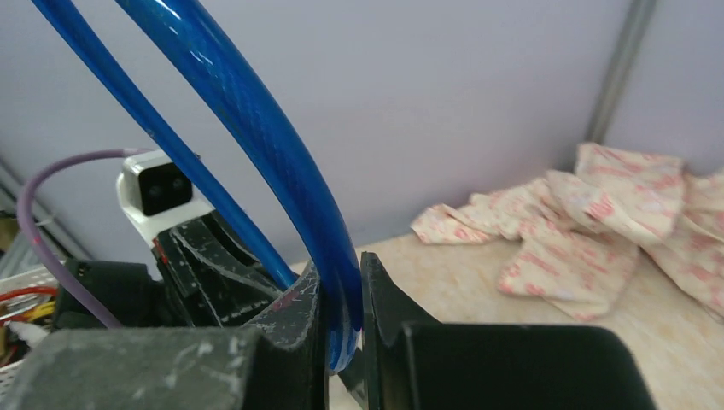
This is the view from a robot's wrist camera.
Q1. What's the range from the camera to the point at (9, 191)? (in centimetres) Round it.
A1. about 53 cm

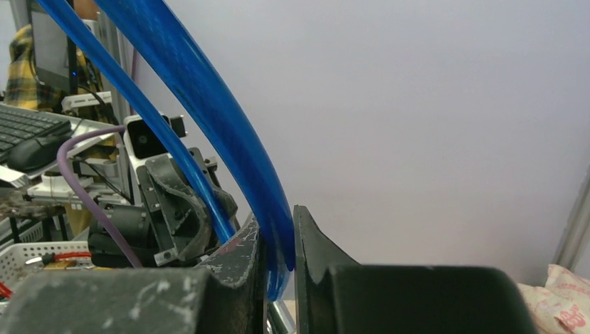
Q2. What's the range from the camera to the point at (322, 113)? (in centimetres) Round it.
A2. about 64 cm

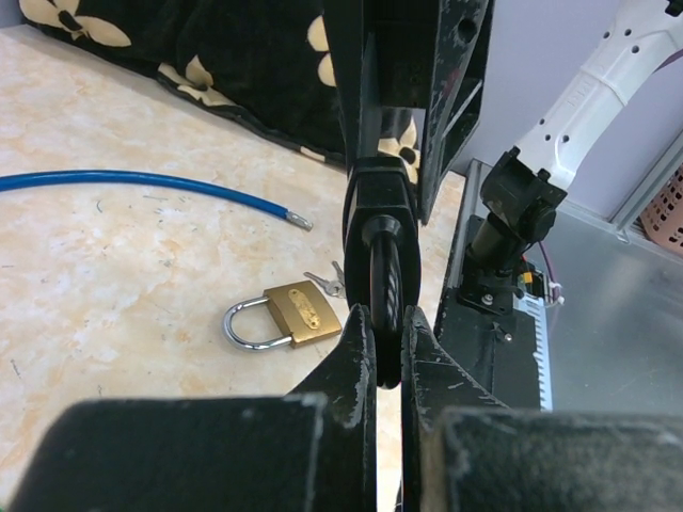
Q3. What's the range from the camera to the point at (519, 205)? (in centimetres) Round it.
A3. about 49 cm

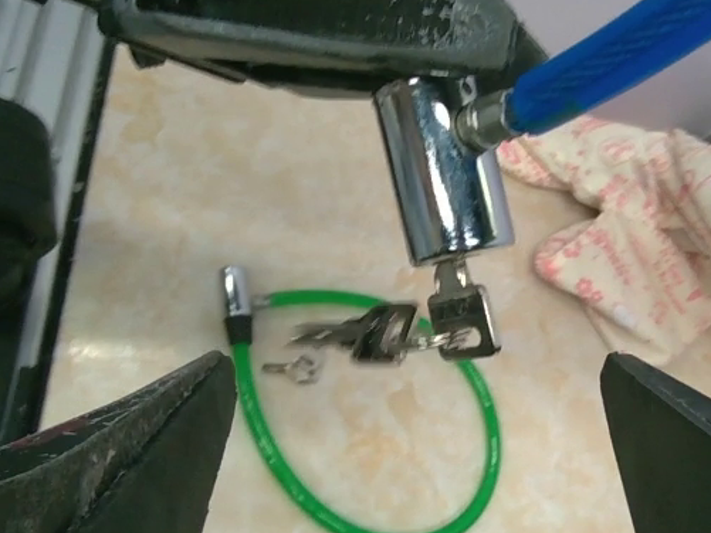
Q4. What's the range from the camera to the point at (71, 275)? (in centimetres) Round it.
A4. about 45 cm

